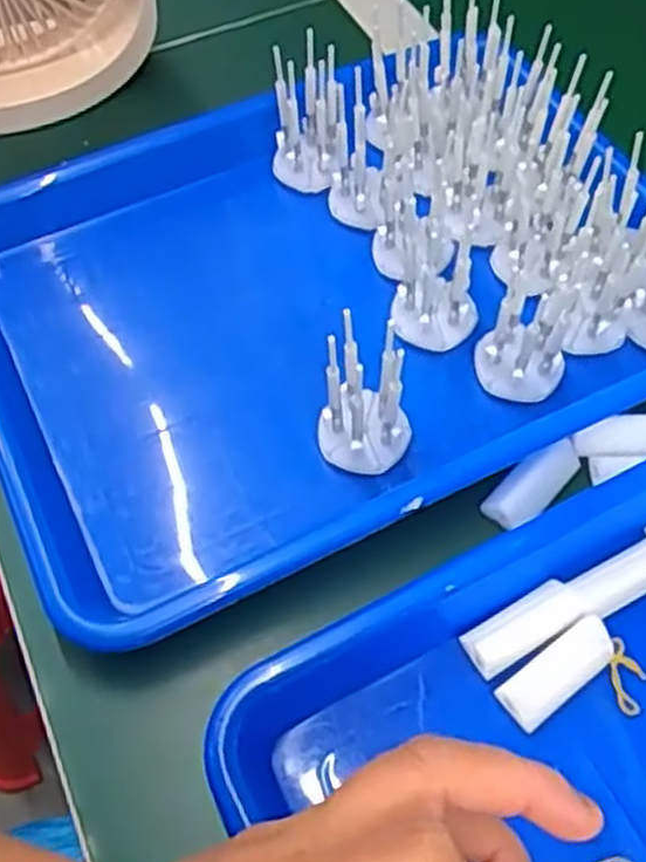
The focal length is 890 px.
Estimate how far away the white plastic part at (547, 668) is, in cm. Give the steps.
Edges: (509, 715), (608, 630)
True span ≈ 4.8 cm
Span in pixels = sqrt((608 - 509)^2 + (715 - 630)^2) = 130 px
Distance from the camera = focal length * true span / span in pixels = 890 * 4.8 / 130 = 32.9 cm
